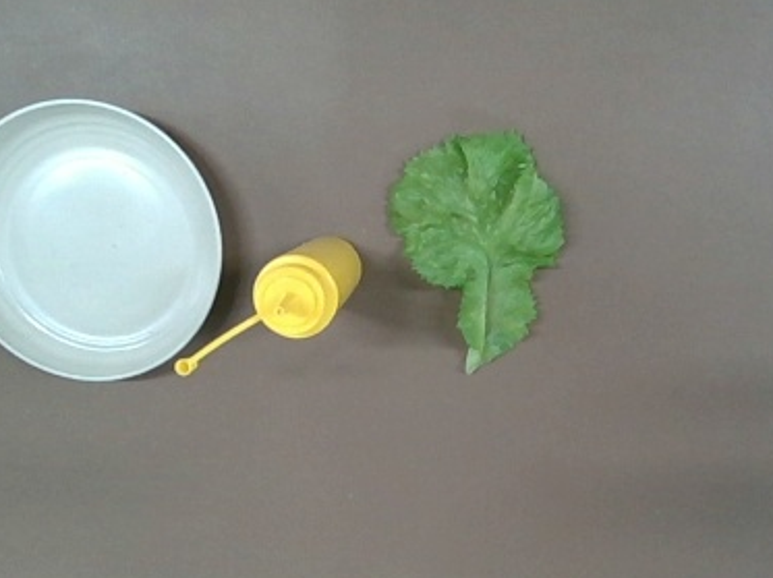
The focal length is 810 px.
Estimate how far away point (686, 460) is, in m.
0.606
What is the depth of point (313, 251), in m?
0.479
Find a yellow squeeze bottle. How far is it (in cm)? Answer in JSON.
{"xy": [301, 289], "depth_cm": 43.4}
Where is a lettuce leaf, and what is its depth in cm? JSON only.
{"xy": [471, 208], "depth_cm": 55.9}
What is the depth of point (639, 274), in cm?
57.8
